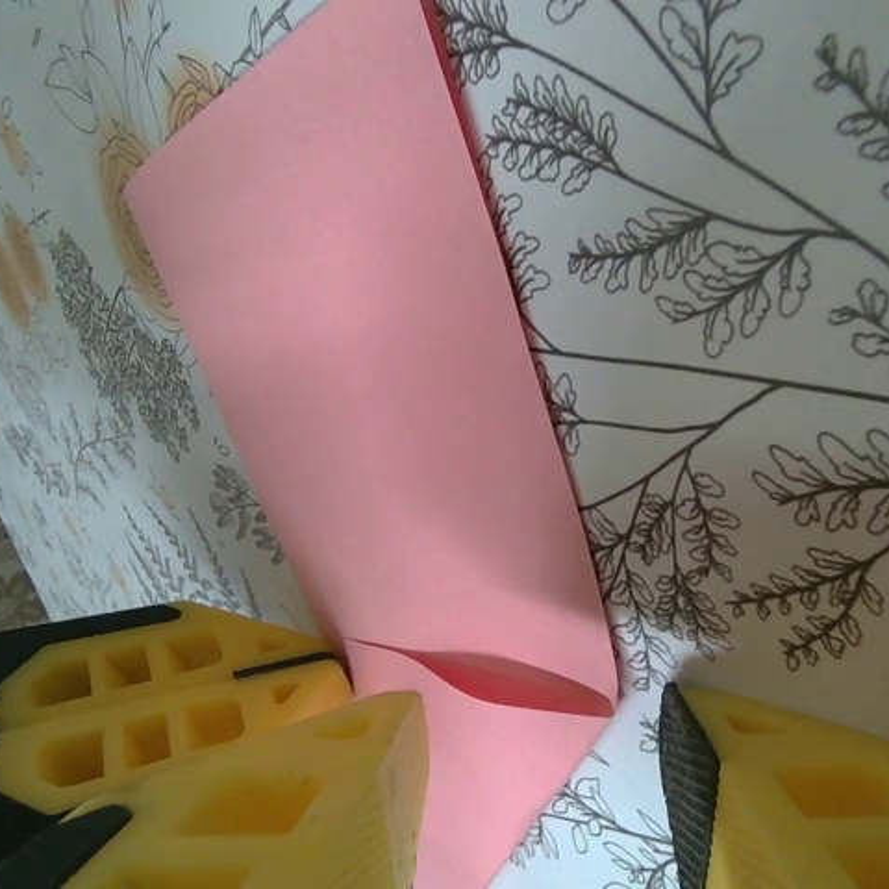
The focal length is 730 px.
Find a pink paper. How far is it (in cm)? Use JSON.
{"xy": [315, 221], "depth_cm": 10.7}
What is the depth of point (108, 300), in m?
0.187
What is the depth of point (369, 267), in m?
0.102
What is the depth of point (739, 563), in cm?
7.7
